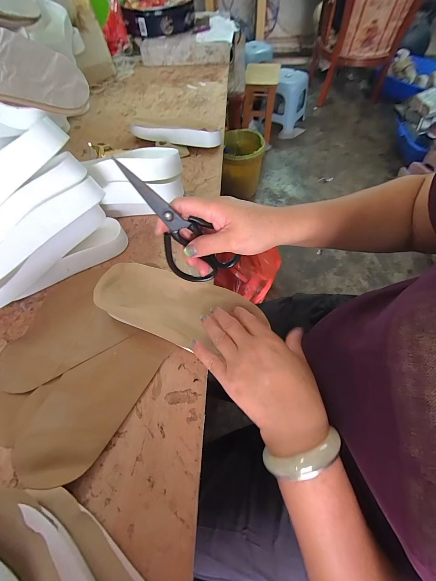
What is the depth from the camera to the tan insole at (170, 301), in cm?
33.9
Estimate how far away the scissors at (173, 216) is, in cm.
28.1
